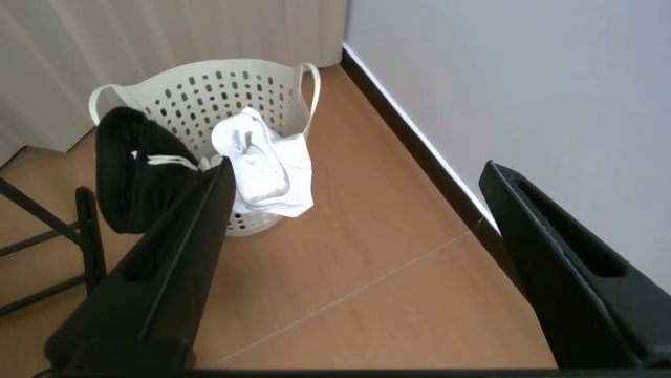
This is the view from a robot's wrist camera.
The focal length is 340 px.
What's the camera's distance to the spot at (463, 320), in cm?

86.3 cm

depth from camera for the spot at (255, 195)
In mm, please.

614 mm

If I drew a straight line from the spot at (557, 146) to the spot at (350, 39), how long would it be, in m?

0.818 m

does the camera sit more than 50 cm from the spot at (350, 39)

yes

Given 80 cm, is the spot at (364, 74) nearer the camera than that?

no

